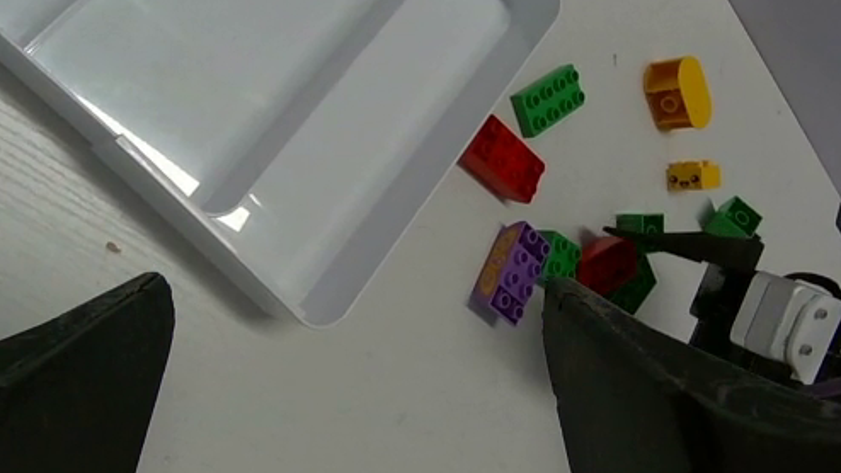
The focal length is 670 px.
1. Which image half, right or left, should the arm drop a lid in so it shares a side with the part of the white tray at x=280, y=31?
Left.
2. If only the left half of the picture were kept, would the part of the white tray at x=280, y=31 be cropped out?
No.
